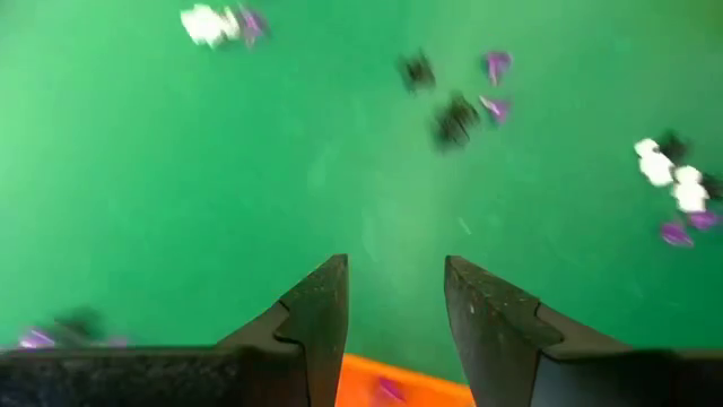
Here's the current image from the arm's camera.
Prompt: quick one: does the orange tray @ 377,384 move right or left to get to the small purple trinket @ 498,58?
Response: right

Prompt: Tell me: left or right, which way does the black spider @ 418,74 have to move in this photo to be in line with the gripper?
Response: left

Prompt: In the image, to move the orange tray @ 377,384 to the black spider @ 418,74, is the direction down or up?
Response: up

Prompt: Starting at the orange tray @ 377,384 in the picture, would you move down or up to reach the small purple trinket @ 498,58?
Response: up

